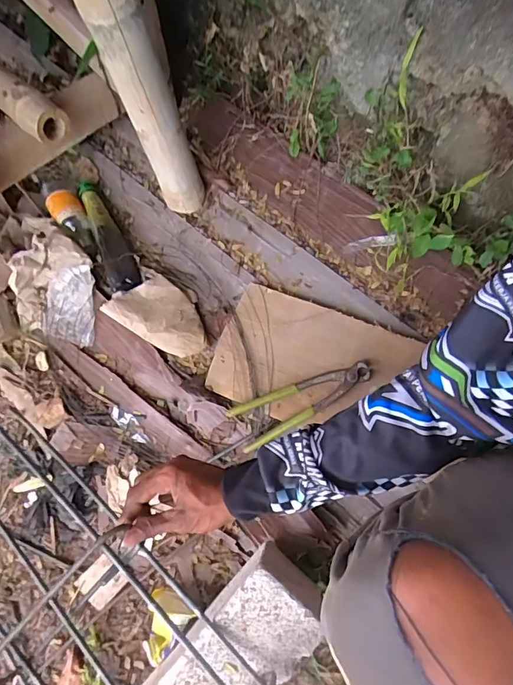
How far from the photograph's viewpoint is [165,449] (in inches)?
28.33

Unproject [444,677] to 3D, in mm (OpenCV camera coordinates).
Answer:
(90, 161, 191)

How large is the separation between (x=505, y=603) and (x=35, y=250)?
29.82 inches

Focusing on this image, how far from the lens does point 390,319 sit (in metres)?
0.672

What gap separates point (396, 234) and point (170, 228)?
36.4 centimetres

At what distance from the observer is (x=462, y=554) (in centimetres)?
22.5

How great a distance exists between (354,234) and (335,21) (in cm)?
26.0

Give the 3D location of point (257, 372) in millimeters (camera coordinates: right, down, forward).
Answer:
(3, 50, 698)

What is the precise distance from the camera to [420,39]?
567mm

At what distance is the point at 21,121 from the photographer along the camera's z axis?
2.224 ft

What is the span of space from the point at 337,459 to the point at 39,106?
59.5cm

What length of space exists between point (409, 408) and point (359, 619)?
0.674ft

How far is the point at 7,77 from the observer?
67.2 cm

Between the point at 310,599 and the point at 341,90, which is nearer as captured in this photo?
the point at 310,599

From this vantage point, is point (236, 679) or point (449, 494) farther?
point (236, 679)

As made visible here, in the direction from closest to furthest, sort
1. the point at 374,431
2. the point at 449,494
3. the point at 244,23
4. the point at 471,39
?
the point at 449,494
the point at 374,431
the point at 471,39
the point at 244,23

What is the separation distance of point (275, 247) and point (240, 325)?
0.458 feet

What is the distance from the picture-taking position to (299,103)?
0.740 meters

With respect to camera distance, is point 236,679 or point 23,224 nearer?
point 236,679

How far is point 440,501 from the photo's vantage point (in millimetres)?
280

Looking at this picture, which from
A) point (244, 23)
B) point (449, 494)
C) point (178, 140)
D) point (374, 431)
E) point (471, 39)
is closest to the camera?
point (449, 494)

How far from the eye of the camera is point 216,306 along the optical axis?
2.445ft

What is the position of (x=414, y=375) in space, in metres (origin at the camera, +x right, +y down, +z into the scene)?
(0.145, 0.031, 0.399)
